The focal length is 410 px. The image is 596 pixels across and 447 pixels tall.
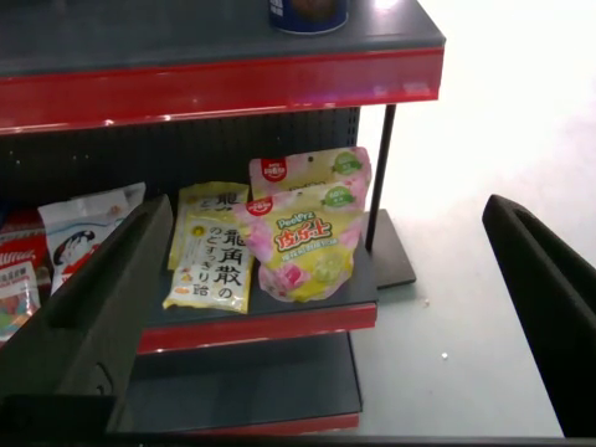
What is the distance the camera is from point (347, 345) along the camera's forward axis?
1.029 metres

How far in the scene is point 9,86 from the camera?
0.966 ft

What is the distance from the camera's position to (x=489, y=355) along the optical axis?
1.204 meters

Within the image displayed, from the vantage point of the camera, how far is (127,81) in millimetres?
302

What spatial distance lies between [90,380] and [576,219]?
5.883ft

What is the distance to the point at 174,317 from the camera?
638 mm

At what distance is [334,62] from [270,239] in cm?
29.7

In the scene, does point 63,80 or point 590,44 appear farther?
point 590,44

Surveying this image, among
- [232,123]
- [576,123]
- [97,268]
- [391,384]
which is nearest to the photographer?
[97,268]

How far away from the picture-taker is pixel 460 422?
1.096m

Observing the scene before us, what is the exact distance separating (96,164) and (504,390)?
1179 millimetres

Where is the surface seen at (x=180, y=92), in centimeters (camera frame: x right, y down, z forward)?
(-8.9, -9.9, 30.9)

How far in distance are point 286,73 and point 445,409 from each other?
1.091 metres

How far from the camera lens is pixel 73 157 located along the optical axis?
76.3cm

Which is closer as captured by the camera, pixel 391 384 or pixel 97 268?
pixel 97 268

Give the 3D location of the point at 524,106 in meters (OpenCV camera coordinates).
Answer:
(1.050, -0.545, 1.907)

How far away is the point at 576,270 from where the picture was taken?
0.323 ft

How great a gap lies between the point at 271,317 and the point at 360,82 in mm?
427

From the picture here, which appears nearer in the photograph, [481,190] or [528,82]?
[481,190]

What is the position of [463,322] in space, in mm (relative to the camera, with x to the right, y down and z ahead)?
(508, 303, 1265)

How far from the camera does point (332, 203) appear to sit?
1.798ft

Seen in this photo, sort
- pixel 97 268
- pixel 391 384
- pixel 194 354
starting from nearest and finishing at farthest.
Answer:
1. pixel 97 268
2. pixel 194 354
3. pixel 391 384

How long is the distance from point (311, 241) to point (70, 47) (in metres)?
0.369
